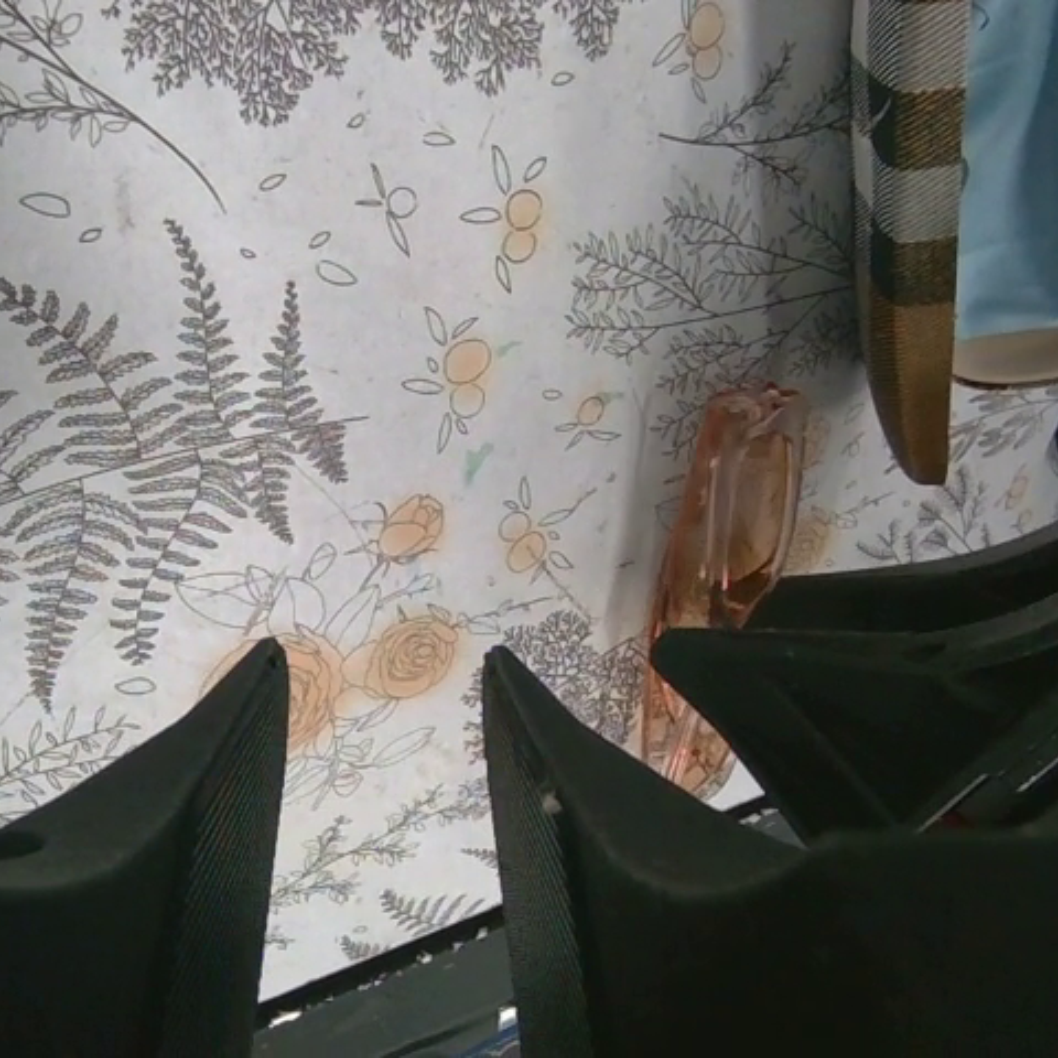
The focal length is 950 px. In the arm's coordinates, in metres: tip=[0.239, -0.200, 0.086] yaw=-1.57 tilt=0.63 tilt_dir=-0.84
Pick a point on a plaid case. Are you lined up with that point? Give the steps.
Plaid case: pixel (924, 155)
Going straight down, the gripper lands at: (221, 481)
Offset right in the picture ≈ 0.146 m
Offset up in the picture ≈ 0.067 m
Picture right, in the arm's axes = (cos(yaw), sin(yaw)) = (cos(-1.57), sin(-1.57)) = (0.001, -1.000)
Picture up, in the arm's axes = (-sin(yaw), cos(yaw)) = (1.000, 0.001)
Move = offset right × picture right + offset up × picture up = 0.146 × (0.001, -1.000) + 0.067 × (1.000, 0.001) = (0.067, -0.146) m
Target = tip + move = (0.239, -0.200) + (0.067, -0.146) = (0.306, -0.346) m
Distance to move = √(0.067² + (-0.146)²) = 0.161 m
Lined up (within 0.02 m)? 0.161 ≥ 0.02, so no
